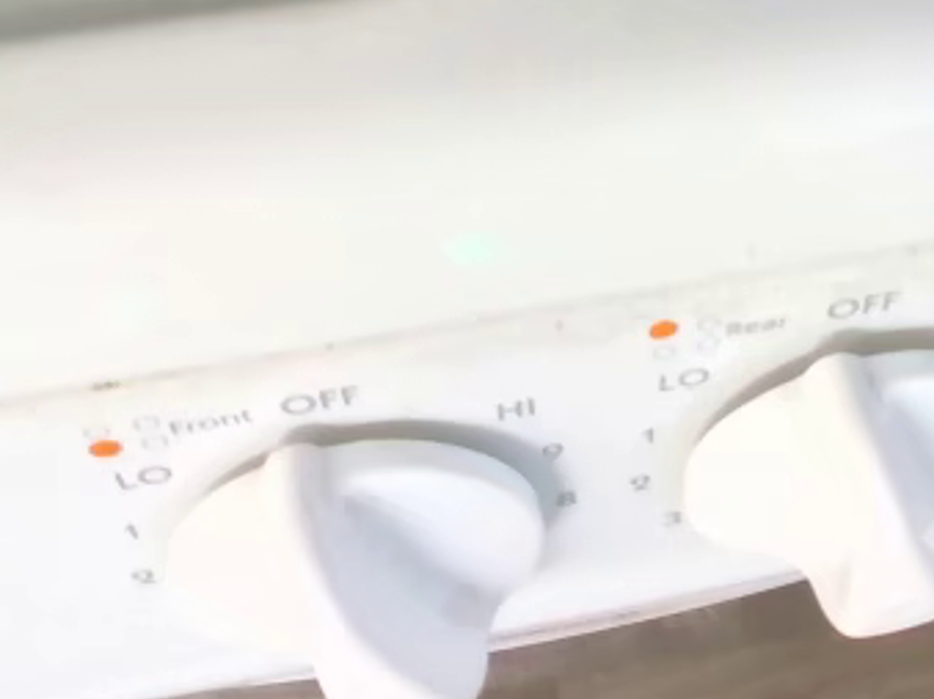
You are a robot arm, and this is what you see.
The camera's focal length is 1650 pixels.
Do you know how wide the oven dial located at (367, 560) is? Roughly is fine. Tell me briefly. Side to side, the width of the oven dial located at (367, 560) is about 3 centimetres.
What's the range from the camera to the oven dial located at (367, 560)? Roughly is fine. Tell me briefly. Measured from the camera, the oven dial located at (367, 560) is 21 centimetres away.
